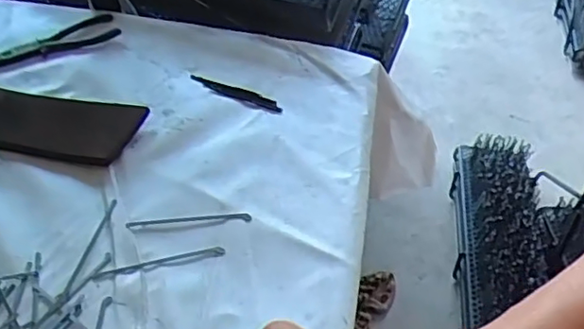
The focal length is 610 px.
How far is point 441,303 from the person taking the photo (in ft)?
3.745

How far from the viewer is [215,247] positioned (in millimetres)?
536

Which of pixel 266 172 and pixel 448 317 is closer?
pixel 266 172

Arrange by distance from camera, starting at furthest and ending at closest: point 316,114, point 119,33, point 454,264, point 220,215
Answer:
1. point 454,264
2. point 119,33
3. point 316,114
4. point 220,215

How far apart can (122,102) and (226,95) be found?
11.6 cm

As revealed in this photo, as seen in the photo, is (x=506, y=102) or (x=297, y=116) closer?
(x=297, y=116)

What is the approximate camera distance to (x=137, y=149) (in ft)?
2.075

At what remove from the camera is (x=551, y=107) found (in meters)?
1.597

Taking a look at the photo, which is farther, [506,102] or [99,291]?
[506,102]

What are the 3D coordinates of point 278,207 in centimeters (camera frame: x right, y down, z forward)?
(-1.3, 4.0, 57.1)

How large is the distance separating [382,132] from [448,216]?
0.545m

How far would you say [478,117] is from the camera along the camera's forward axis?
61.75 inches

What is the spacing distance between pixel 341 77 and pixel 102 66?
0.943 feet

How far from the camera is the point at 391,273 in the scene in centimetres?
118.1

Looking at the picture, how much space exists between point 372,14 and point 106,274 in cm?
72.6

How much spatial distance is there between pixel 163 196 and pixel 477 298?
0.662 m

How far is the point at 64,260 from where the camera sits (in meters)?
0.530

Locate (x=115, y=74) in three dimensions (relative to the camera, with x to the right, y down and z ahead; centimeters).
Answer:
(-21.0, -10.8, 73.0)

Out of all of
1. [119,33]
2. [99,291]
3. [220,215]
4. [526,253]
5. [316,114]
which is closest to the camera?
[99,291]

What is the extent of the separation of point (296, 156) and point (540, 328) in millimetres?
379

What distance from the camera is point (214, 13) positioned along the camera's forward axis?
81.1 centimetres

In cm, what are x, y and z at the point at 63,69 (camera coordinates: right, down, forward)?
(-27.4, -11.4, 73.5)

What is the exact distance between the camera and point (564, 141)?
1431 millimetres
